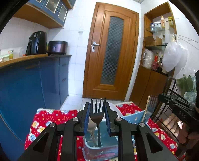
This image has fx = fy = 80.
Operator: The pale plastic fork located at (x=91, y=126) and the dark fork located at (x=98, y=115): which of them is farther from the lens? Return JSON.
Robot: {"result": "pale plastic fork"}
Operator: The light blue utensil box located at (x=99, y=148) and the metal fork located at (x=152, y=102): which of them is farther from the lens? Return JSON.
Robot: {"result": "metal fork"}
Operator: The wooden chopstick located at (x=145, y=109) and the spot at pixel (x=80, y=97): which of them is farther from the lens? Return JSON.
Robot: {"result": "spot at pixel (x=80, y=97)"}
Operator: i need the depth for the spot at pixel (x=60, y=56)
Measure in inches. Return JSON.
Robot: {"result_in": 32.2}
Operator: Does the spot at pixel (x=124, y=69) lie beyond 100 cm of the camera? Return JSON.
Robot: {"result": true}
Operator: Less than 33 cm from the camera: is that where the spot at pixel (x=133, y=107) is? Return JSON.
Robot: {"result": false}
